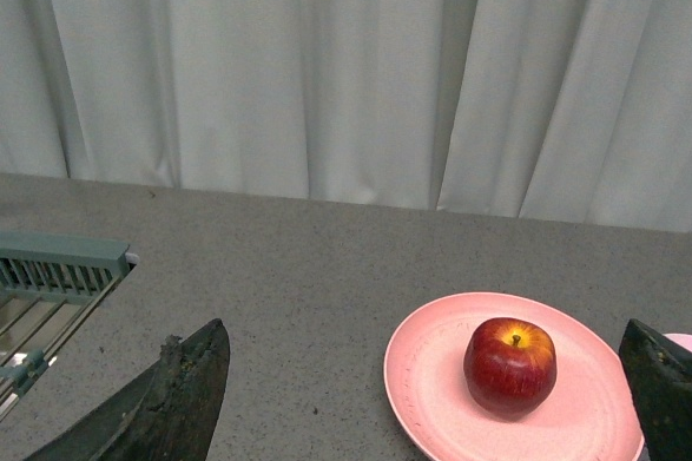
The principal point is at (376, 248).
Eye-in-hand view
With x right, y down, z forward as the camera axes, give the position of the apple relative to the gripper's fingertips in centimetres.
=> (9.6, 6.9, 27.1)
